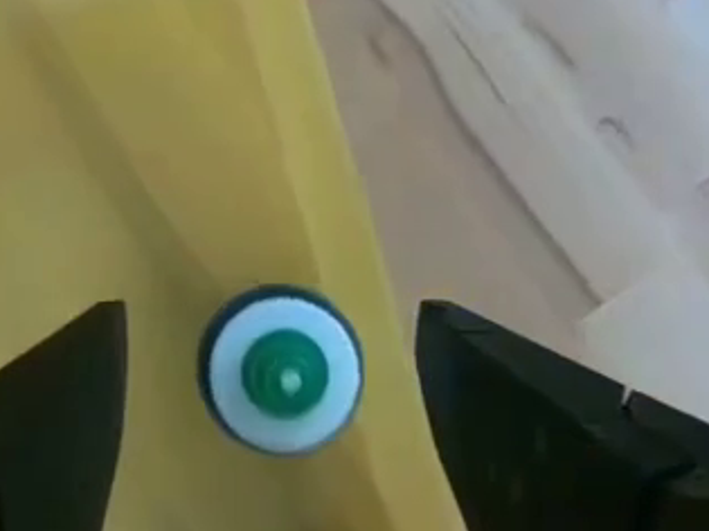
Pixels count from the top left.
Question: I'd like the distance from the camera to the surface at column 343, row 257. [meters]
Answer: From where the picture was taken, the surface at column 343, row 257 is about 0.234 meters away.

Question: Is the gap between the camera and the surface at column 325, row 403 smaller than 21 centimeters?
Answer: Yes.

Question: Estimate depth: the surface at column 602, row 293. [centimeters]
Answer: From where the picture was taken, the surface at column 602, row 293 is about 24.3 centimeters away.

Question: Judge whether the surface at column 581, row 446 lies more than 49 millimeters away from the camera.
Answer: Yes.

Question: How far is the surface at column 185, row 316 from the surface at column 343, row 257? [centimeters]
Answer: Measured in 3D, the distance from the surface at column 185, row 316 to the surface at column 343, row 257 is 5.3 centimeters.

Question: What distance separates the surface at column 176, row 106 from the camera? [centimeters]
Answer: The camera is separated from the surface at column 176, row 106 by 23.2 centimeters.

